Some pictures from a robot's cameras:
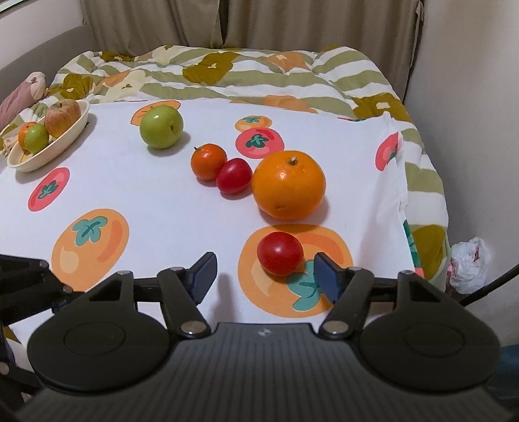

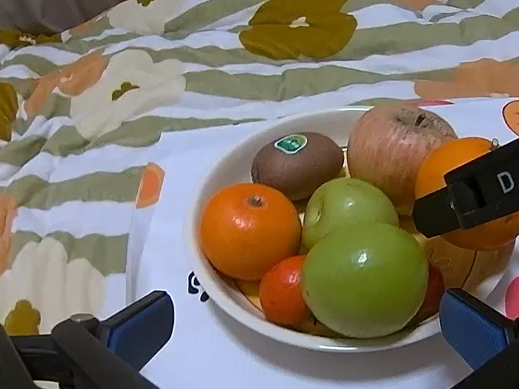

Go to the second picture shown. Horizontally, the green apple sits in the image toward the right.
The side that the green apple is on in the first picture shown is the left.
